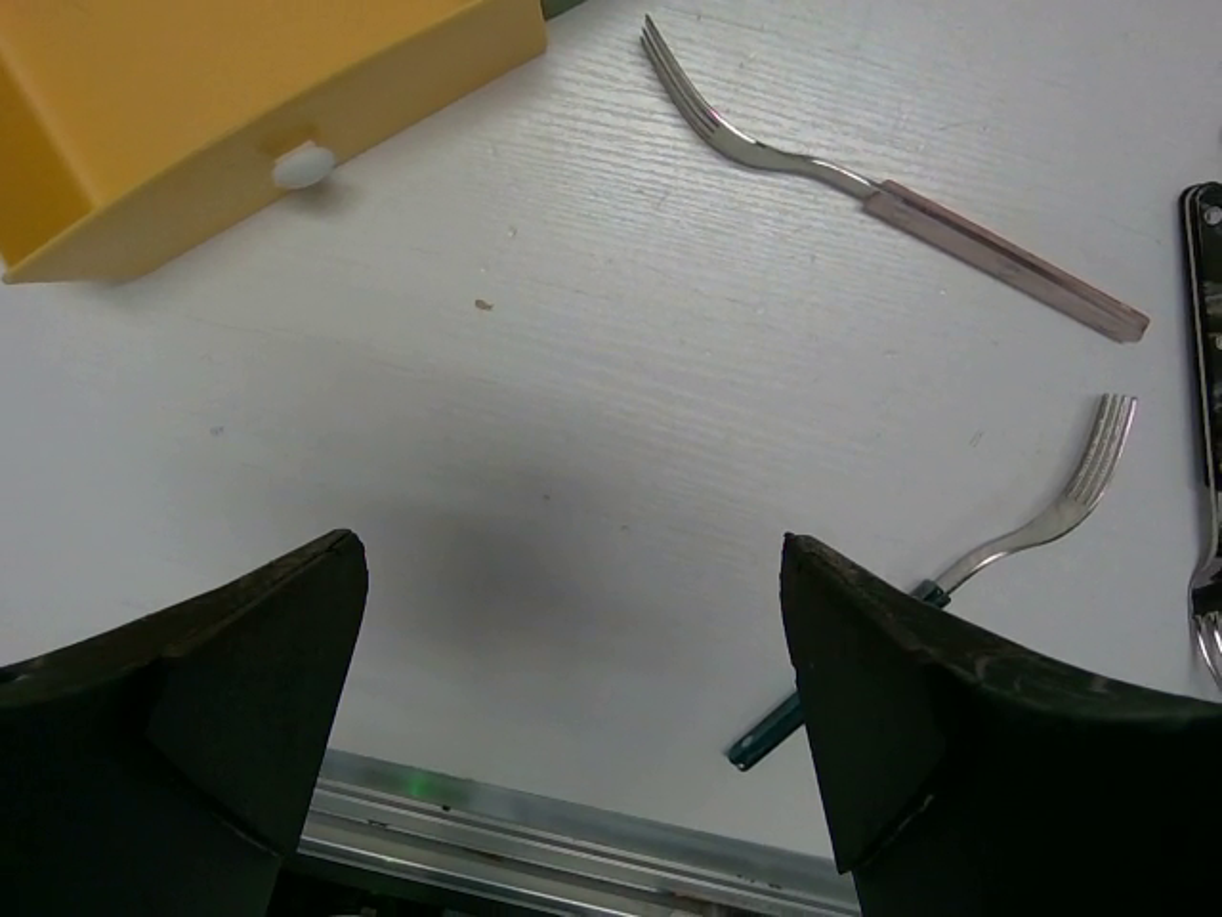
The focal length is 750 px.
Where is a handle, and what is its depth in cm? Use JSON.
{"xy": [898, 205], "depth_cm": 27.0}
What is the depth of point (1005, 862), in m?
0.069
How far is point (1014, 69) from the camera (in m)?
0.262
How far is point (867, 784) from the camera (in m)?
0.100
